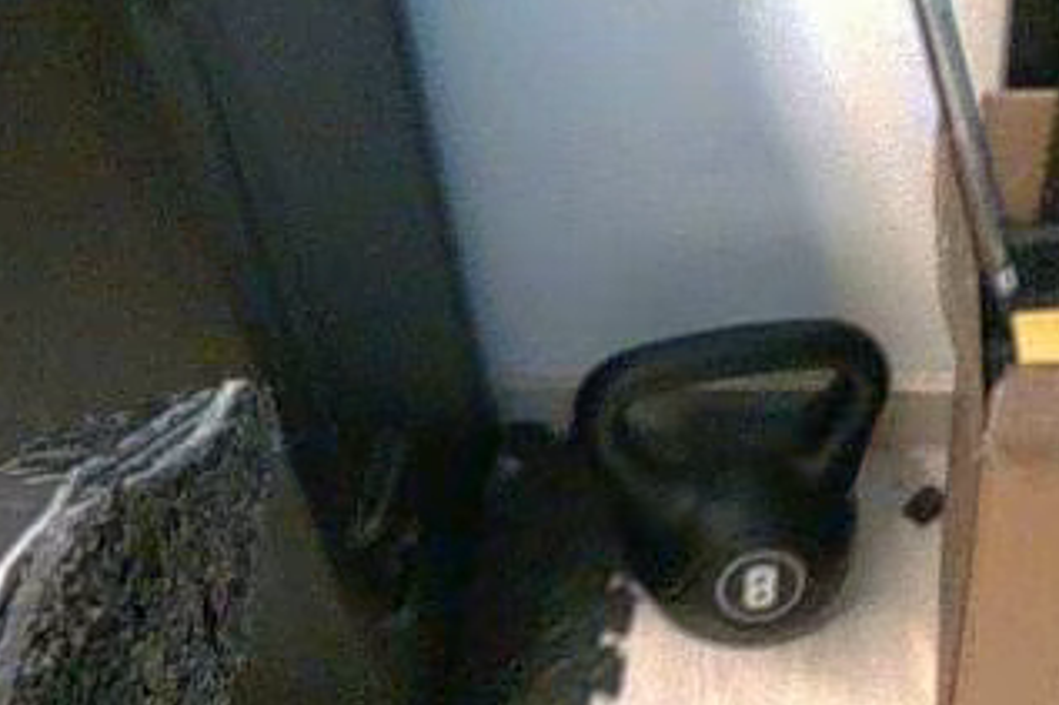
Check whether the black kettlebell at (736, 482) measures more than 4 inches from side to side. yep
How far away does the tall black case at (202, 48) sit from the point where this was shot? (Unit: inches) 21.1 inches
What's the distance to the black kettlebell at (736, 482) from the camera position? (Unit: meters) 0.896 meters
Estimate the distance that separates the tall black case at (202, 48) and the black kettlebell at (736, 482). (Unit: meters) 0.496 meters
